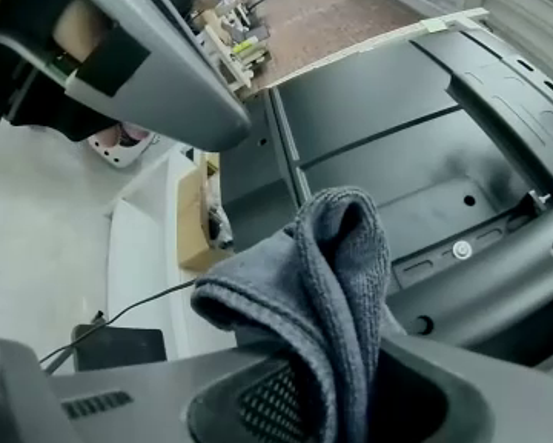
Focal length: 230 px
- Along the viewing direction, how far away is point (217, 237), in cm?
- Maybe 69.5 cm.
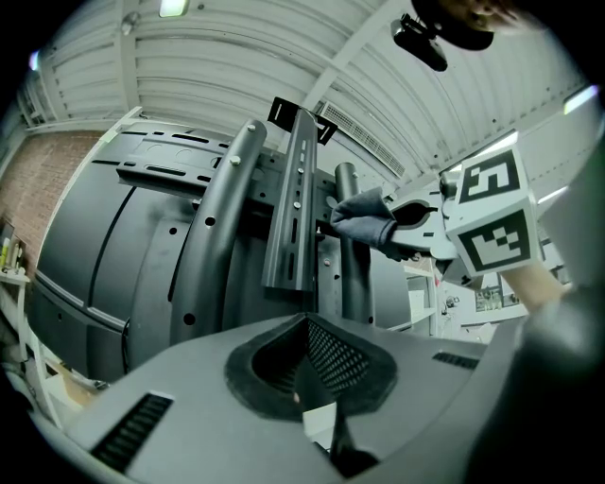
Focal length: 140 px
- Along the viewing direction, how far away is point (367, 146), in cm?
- Maybe 123.5 cm.
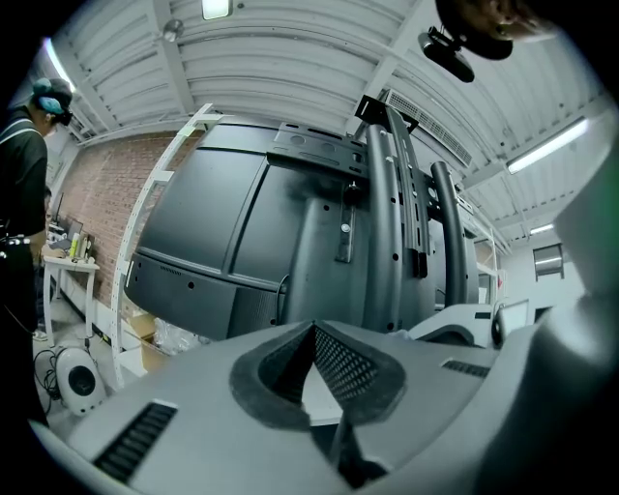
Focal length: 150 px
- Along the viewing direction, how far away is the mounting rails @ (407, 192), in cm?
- Maybe 28.0 cm.
